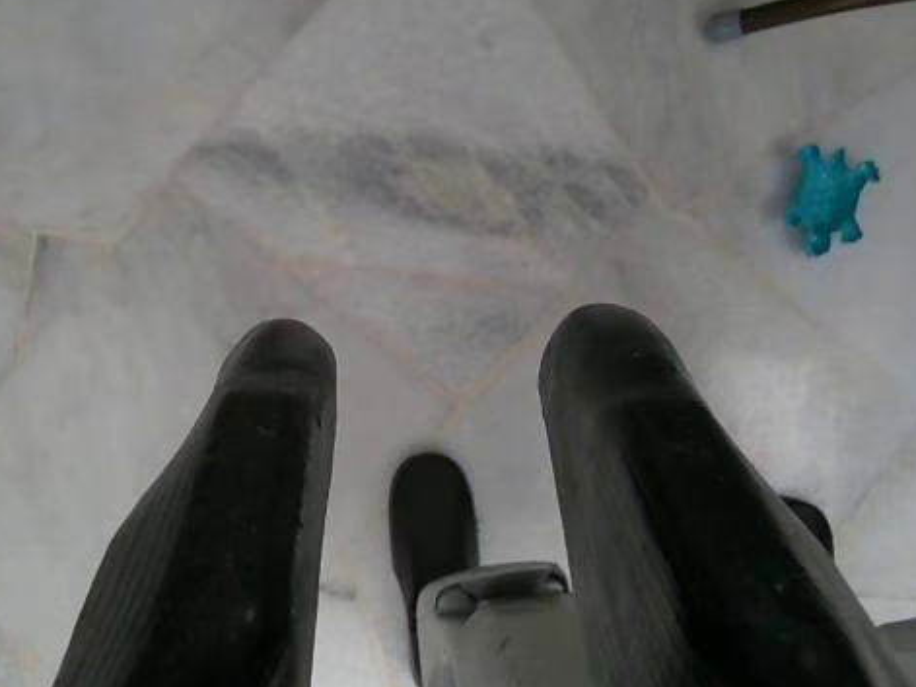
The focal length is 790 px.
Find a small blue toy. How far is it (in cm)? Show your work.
Pixel: (831, 197)
Edges: (819, 256), (842, 151)
Span in the image = √((842 - 819)² + (256 - 151)²) = 107 px
Actual span ≈ 9.1 cm
Depth = focal length × actual span / span in the image = 790 × 9.1 / 107 = 67.2 cm
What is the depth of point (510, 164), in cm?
67.4
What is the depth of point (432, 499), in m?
0.64
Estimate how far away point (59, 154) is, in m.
0.67
